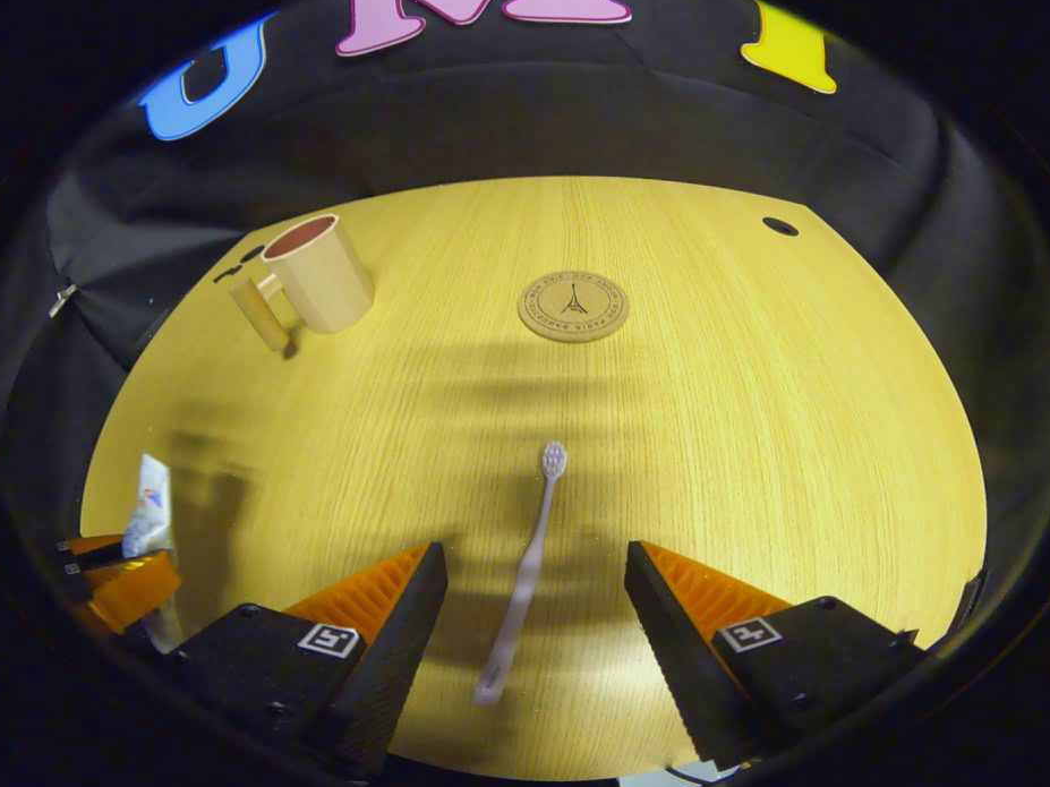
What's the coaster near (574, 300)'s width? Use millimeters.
~91 millimeters.

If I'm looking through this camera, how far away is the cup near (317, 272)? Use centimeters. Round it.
~25 centimeters.

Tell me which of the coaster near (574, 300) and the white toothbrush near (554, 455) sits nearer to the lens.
The white toothbrush.

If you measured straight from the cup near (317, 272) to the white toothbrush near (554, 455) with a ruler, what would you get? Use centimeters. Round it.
~25 centimeters.

